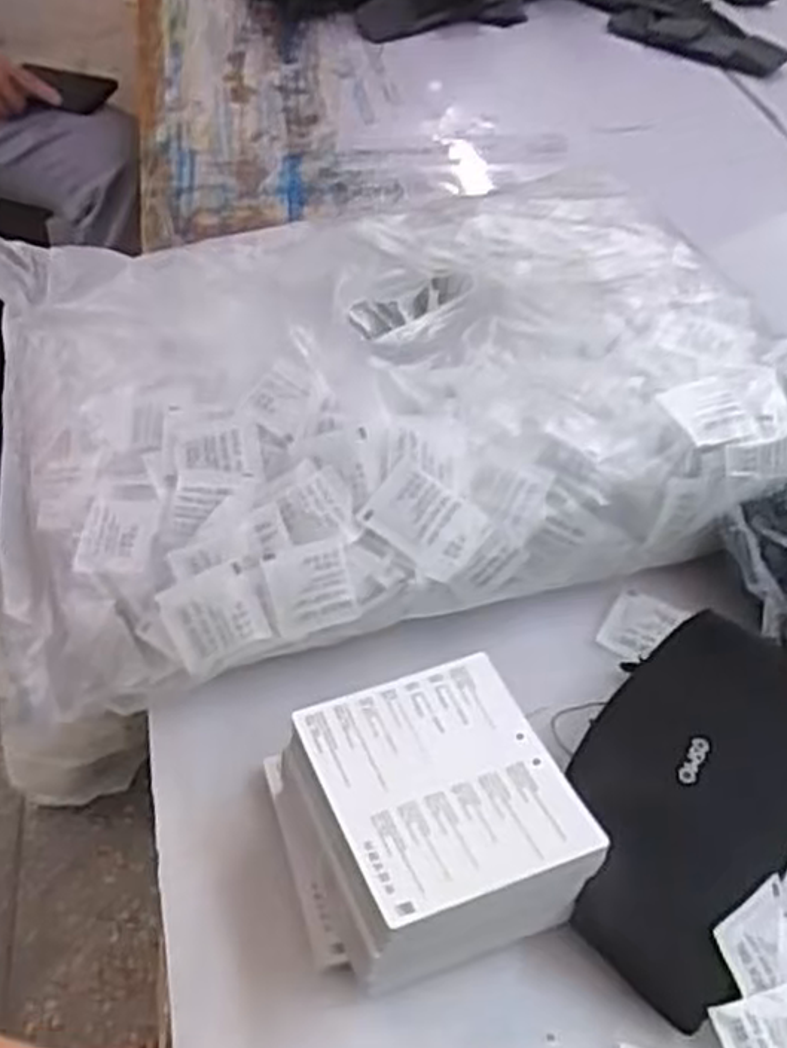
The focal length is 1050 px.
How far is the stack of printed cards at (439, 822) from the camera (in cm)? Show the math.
Edges: (306, 926), (602, 828)
Real span ≈ 12.9 cm
Apparent span = √((602 − 306)² + (926 − 828)²) = 312 px
Distance = focal length × real span / apparent span = 1050 × 12.9 / 312 = 43.4 cm
